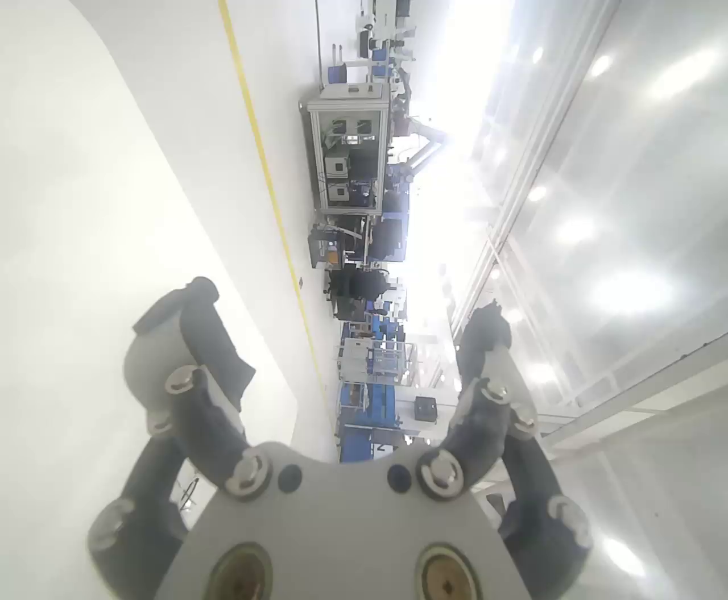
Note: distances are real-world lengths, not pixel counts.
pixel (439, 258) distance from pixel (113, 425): 22.7 feet
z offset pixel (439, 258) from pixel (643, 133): 12.4 feet
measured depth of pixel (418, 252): 20.8 feet
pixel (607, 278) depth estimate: 10.6 feet
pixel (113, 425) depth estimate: 1.0 feet
